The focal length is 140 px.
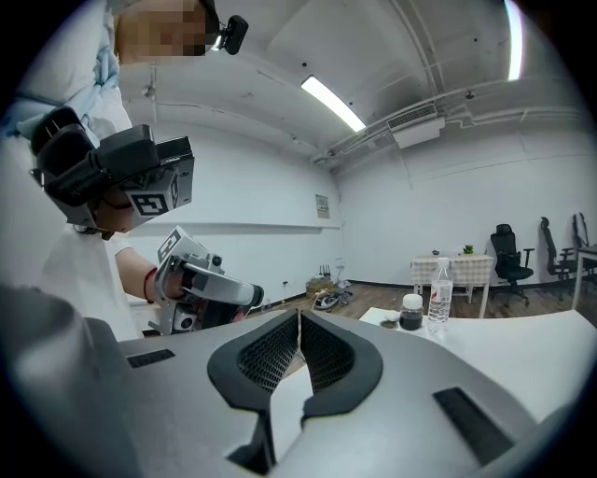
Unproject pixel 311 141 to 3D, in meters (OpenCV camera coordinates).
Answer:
(0.232, -1.970, 2.505)

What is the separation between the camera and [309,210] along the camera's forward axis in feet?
9.287

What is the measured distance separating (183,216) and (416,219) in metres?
3.779

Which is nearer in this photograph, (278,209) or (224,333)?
(224,333)

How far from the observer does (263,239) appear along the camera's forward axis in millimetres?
2272

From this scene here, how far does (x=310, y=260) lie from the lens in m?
2.867

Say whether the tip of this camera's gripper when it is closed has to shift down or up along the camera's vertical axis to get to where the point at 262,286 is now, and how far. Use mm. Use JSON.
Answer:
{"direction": "down", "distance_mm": 724}

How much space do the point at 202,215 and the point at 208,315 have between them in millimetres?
1936

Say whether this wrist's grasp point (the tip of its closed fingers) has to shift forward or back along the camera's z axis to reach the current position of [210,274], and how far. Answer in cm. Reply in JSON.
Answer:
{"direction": "forward", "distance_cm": 4.1}

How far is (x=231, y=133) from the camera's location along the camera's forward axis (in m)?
1.876

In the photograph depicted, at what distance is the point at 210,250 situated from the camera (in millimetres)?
1770

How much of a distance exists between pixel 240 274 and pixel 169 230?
1158 millimetres

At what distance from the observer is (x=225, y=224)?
188.6 centimetres

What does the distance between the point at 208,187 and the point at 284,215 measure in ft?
4.202

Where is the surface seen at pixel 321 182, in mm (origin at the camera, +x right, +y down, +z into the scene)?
(507, -1318, 3127)

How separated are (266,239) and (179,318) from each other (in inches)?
86.84

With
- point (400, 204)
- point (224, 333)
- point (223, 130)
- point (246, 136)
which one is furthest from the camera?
point (400, 204)

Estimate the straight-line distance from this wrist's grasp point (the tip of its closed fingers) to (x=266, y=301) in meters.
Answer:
2.421

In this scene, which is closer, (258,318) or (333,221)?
(258,318)

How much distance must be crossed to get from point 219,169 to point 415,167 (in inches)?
137.49

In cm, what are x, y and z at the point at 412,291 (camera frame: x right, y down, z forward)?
(217.9, 101.4, 219.3)

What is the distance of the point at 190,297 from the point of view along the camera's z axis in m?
0.163

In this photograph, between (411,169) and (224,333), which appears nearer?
(224,333)

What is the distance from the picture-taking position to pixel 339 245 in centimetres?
345.1

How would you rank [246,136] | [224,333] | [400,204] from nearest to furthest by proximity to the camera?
[224,333] < [246,136] < [400,204]

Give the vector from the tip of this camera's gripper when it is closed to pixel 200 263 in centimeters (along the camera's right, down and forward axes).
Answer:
(-14.6, -1.5, 8.2)

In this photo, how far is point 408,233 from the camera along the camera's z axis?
7.702 feet
